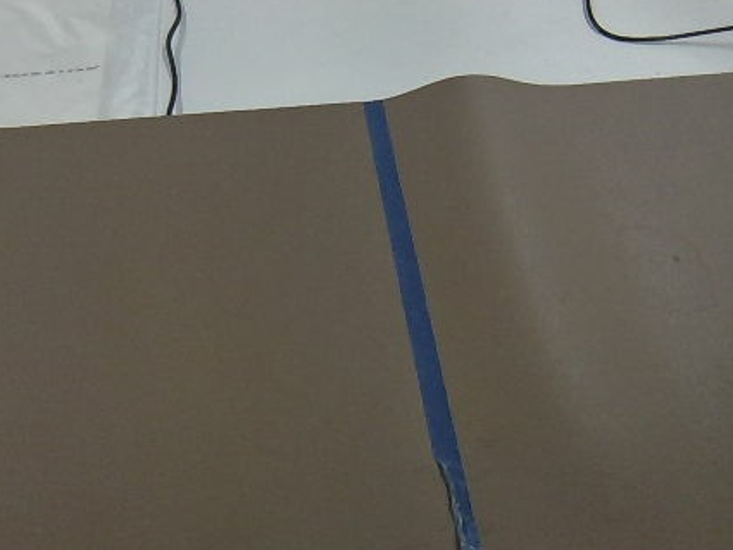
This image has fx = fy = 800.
From the viewpoint of this photo, the spot at column 582, row 500 is 11.5 in away.
For the spot at column 88, row 192 versus the spot at column 713, row 438, the deeper object is the spot at column 88, row 192.
Of the spot at column 80, row 197 and the spot at column 707, row 468, the more distant from the viewpoint is the spot at column 80, row 197.
The depth of the spot at column 123, row 526 is 11.2 in.
Measured from the camera, the spot at column 154, row 311 is 13.3 in away.
